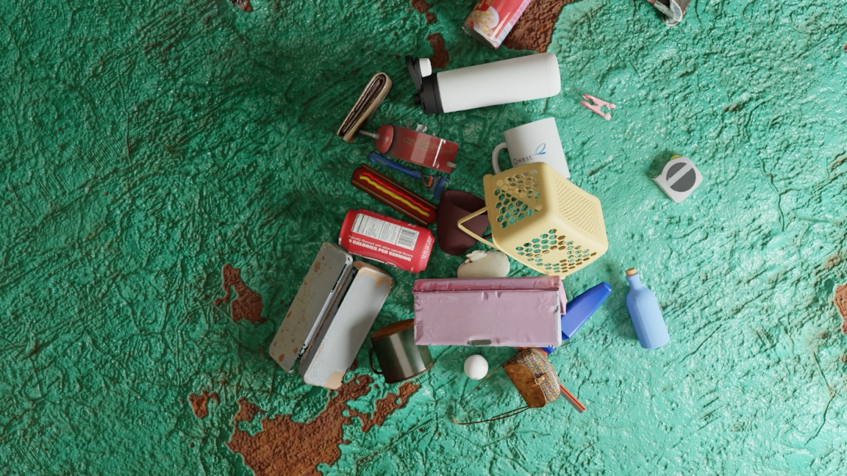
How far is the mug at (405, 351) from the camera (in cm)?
109.5
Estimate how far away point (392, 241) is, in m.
1.043
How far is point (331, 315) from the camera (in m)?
1.062
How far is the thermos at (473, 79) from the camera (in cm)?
105.7
